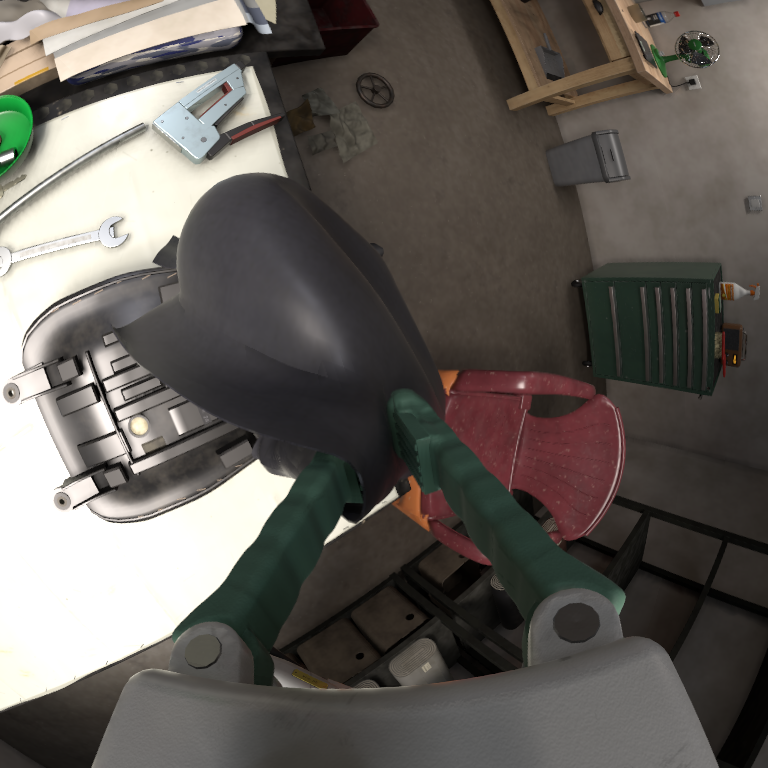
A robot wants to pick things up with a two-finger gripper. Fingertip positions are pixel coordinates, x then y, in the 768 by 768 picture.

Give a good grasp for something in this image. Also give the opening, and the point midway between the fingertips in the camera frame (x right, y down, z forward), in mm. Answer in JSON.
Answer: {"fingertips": [[195, 84], [241, 115]], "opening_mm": 88, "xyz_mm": [-232, -399, 399]}

